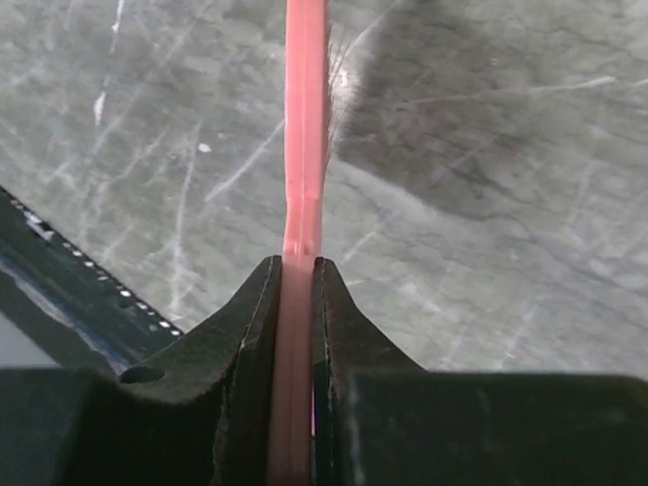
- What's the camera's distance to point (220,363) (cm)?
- About 8.1 cm.
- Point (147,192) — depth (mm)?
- About 362 mm.
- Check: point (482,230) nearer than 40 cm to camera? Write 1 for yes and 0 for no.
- 1
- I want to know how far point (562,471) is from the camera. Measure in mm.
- About 33 mm.
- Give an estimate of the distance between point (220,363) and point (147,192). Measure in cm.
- About 30.3 cm.
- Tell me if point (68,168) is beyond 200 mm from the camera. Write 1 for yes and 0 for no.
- 1
